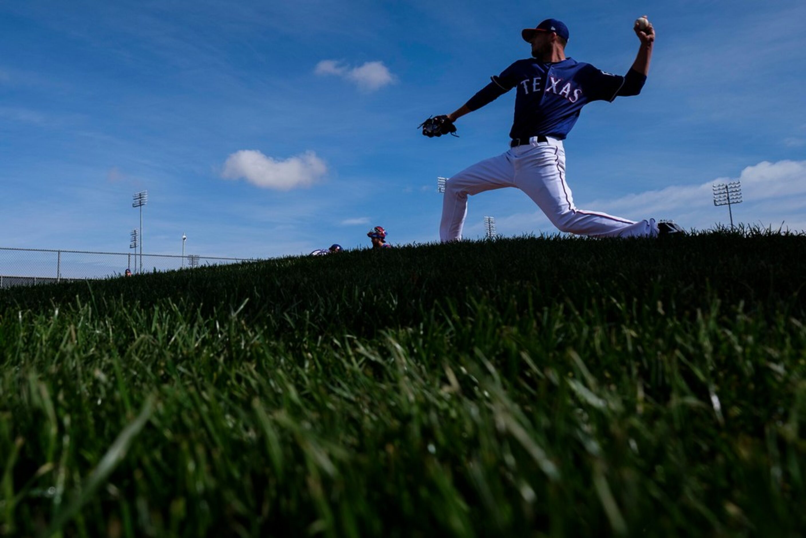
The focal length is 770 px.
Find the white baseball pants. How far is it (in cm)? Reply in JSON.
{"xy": [539, 187], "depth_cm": 455.9}
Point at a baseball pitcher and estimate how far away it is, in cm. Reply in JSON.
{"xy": [545, 134], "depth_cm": 462.3}
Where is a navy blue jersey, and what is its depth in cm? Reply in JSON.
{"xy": [554, 94], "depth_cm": 465.5}
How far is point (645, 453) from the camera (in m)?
1.85
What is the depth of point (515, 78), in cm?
482.9
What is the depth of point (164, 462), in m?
1.89
